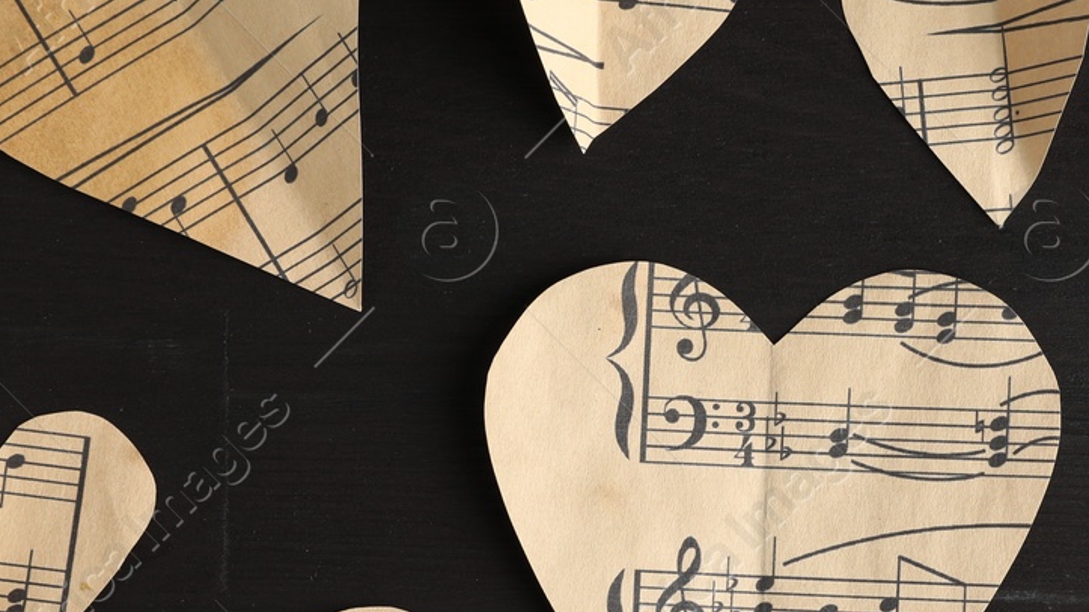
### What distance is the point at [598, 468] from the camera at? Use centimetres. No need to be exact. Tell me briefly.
The depth is 19 centimeters.

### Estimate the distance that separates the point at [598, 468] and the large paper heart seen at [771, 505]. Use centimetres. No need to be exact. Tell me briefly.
Estimated: 2 centimeters.

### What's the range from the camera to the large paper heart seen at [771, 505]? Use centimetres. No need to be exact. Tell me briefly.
Approximately 19 centimeters.

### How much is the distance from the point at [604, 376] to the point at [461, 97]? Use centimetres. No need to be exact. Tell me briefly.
Estimated: 4 centimeters.

